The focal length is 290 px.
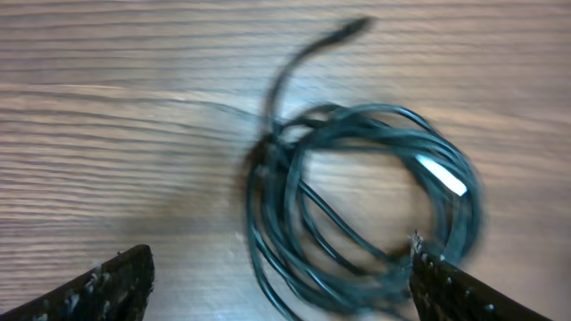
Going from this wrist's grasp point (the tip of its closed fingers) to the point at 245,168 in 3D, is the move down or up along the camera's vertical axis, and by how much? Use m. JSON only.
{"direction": "up", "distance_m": 0.030}

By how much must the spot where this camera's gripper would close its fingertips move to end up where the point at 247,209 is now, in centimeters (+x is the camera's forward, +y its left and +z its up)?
(7.8, 2.2, 0.5)

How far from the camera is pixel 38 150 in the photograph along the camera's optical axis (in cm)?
15.4

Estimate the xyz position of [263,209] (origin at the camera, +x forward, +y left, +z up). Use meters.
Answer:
(0.174, 0.014, -0.029)

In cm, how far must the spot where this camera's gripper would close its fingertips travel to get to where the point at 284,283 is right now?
9.0

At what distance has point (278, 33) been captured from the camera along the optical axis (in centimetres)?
17.8

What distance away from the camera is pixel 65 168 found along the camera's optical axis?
0.514ft

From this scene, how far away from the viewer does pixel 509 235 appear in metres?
0.204

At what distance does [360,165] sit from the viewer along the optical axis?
18.6 centimetres

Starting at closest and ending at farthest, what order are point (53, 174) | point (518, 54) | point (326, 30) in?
point (53, 174) → point (326, 30) → point (518, 54)

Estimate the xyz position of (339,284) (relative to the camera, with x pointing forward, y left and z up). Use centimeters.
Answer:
(18.1, -3.3, -7.8)

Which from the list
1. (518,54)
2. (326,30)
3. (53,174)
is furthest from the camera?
(518,54)

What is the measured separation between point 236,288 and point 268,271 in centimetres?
2.1

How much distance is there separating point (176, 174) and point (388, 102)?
0.460 feet

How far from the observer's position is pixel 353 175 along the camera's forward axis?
18.5cm

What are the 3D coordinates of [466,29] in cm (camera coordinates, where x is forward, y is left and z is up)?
(20.1, -12.6, 9.2)

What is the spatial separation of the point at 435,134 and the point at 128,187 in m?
0.195

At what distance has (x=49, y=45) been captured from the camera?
0.156m

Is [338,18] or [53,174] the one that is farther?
[338,18]

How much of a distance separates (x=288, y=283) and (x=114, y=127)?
136mm

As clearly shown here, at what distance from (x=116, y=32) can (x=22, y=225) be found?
11.6cm

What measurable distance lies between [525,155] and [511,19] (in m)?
0.099

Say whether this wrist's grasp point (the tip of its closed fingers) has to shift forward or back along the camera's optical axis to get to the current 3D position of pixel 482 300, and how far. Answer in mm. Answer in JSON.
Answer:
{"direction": "back", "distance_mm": 31}

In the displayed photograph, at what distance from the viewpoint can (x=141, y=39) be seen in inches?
6.48

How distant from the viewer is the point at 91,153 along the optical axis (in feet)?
0.521

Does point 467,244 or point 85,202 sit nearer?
point 85,202
